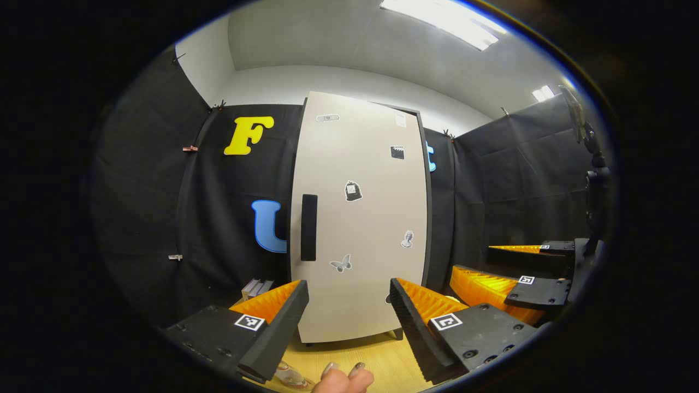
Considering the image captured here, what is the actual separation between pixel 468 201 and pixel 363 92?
1.255 m

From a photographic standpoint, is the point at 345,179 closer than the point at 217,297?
Yes

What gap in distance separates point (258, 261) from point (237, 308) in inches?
33.90

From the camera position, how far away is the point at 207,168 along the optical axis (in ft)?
2.501

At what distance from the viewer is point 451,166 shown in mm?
1112

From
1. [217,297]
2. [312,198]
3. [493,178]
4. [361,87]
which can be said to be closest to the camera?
[312,198]

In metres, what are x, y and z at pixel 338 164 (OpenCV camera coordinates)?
(-0.026, -0.104, 0.456)

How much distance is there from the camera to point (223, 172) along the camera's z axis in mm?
798

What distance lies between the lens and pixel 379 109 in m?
0.502

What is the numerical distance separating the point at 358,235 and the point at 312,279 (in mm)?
182

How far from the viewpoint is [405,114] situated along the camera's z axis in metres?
0.510

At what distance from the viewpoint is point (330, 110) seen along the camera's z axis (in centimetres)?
48.3

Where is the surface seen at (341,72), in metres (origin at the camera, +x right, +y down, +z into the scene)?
(-0.064, -1.287, 1.191)

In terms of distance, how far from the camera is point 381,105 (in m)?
0.511

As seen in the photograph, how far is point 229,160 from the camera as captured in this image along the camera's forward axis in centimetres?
82.0

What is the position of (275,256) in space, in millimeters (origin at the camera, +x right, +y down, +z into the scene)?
(-374, 341, 800)

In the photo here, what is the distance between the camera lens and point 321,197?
0.438 metres

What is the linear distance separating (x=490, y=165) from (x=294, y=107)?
4.759 ft

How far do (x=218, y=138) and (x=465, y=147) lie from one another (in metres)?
1.791

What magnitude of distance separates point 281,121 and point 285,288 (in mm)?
1113

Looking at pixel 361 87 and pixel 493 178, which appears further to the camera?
pixel 361 87

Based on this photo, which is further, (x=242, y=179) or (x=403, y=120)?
(x=242, y=179)

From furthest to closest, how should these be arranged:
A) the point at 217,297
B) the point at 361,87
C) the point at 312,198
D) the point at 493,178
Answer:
1. the point at 361,87
2. the point at 493,178
3. the point at 217,297
4. the point at 312,198
